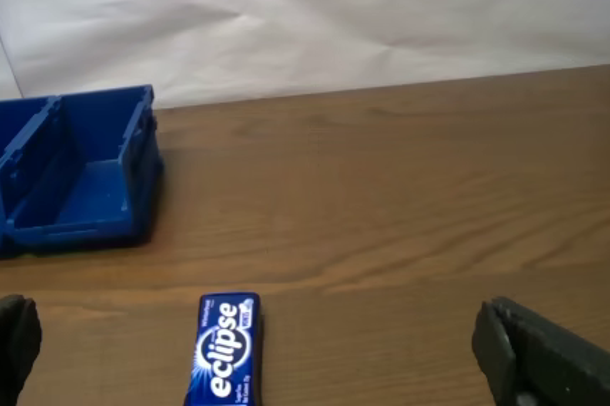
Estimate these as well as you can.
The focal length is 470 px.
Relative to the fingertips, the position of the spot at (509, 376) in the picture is lower.
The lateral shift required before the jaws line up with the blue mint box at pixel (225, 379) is 2.1cm to the left.
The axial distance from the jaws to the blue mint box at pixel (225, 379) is 8.6cm.
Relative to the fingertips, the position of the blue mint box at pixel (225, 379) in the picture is lower.
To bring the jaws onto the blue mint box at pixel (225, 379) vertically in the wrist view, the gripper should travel 14.8cm down.
